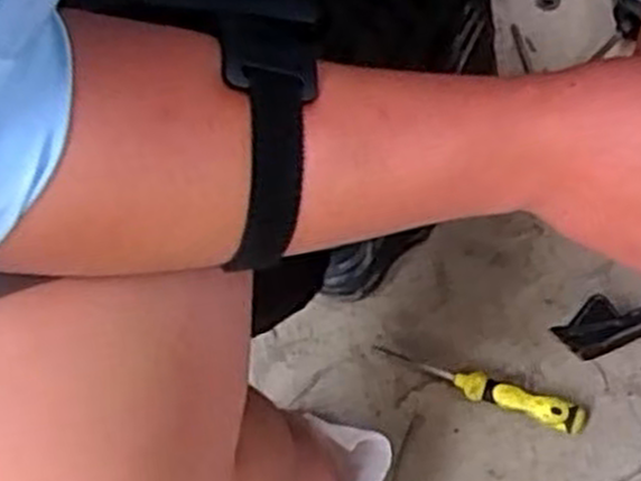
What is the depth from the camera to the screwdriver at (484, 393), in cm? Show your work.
Edge pixels: (376, 349), (586, 423)
Actual size across the view ≈ 21.1 cm
Size in pixels = sqrt((586 - 376)^2 + (423 - 349)^2) = 223 px
Focal length ≈ 890 px
Distance = focal length * actual size / size in pixels = 890 * 21.1 / 223 = 84.2 cm
